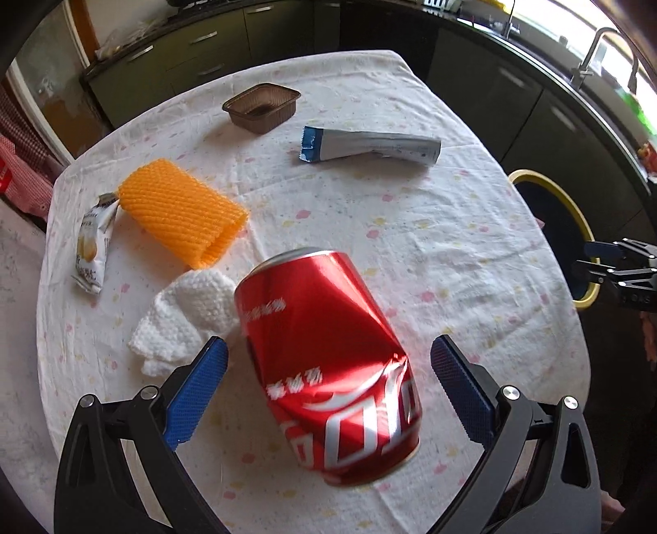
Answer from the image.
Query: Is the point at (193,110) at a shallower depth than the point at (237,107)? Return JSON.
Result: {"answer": false}
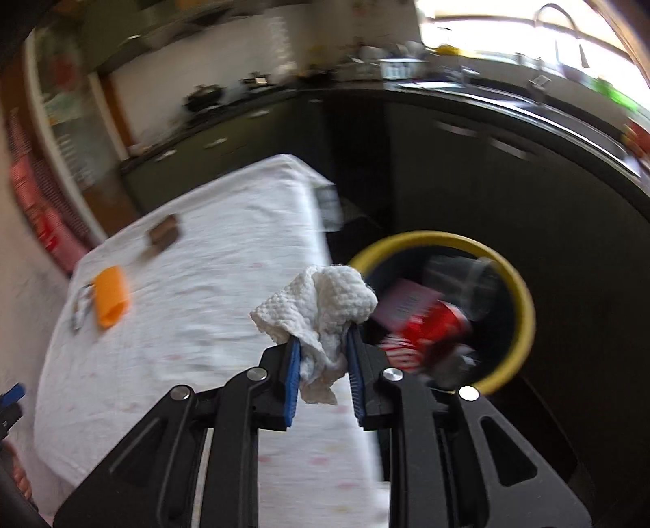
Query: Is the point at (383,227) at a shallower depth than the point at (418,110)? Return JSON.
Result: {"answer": false}
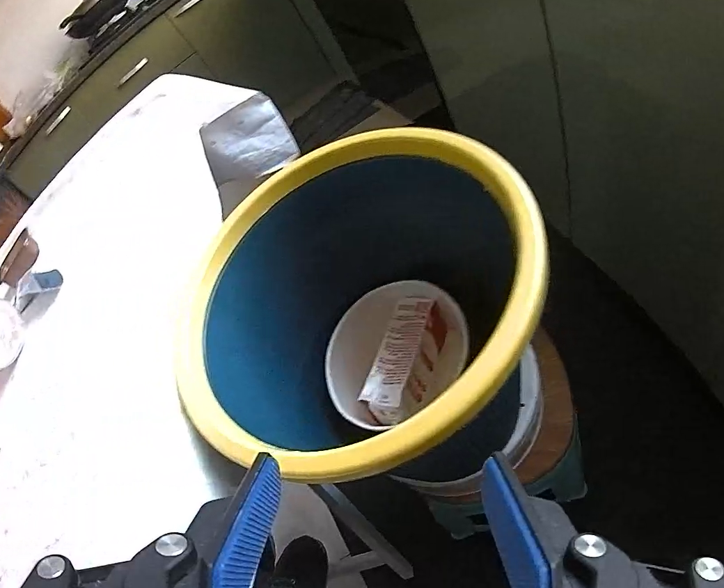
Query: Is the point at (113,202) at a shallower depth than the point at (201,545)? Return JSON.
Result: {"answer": false}
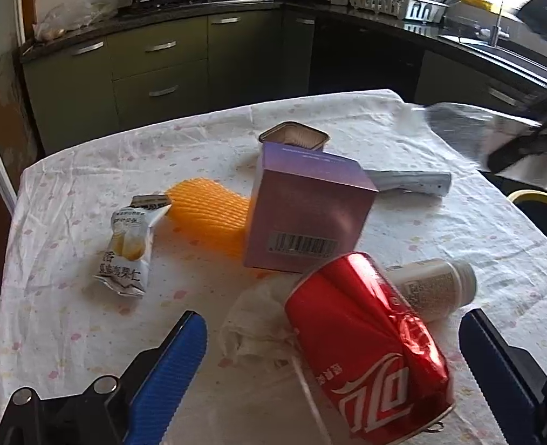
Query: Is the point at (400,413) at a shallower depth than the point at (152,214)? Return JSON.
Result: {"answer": true}
